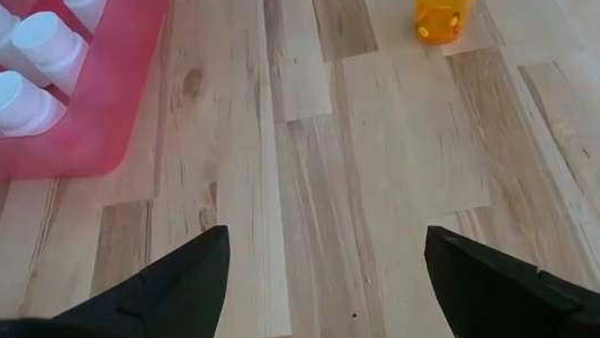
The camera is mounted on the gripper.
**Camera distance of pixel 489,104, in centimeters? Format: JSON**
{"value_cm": 24.6}

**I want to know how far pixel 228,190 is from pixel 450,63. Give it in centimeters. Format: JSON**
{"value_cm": 18.5}

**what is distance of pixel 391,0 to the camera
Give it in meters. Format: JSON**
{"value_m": 0.308}

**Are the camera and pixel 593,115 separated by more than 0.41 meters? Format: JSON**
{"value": false}

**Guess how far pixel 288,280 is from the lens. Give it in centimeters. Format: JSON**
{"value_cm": 21.5}

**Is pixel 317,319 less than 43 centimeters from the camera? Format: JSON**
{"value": true}

